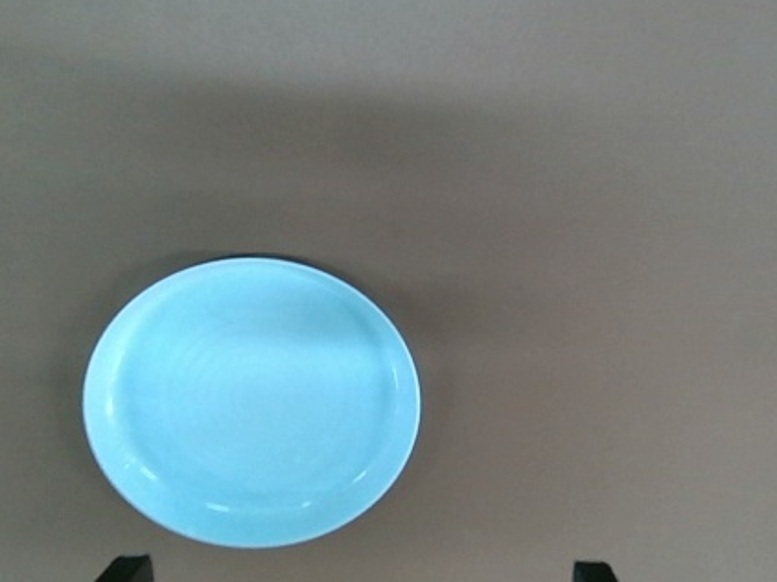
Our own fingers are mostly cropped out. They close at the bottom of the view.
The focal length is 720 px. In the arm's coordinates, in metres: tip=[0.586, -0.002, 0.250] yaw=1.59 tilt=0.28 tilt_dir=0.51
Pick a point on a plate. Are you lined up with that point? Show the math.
Plate: at (251, 400)
Where the gripper would land: (331, 270)
Error right in the picture ≈ -0.051 m
Error up in the picture ≈ -0.077 m
Picture right, in the arm's axes = (cos(yaw), sin(yaw)) = (cos(1.59), sin(1.59)) = (-0.019, 1.000)
Picture up, in the arm's axes = (-sin(yaw), cos(yaw)) = (-1.000, -0.019)
Move = error right · picture right + error up · picture up = -0.051 · (-0.019, 1.000) + (-0.077) · (-1.000, -0.019) = (0.078, -0.050) m
Target = tip + move = (0.586, -0.002) + (0.078, -0.050) = (0.664, -0.052) m
Distance to move = √(0.078² + (-0.050)²) = 0.093 m
Lined up (within 0.02 m)? 0.093 ≥ 0.02, so no
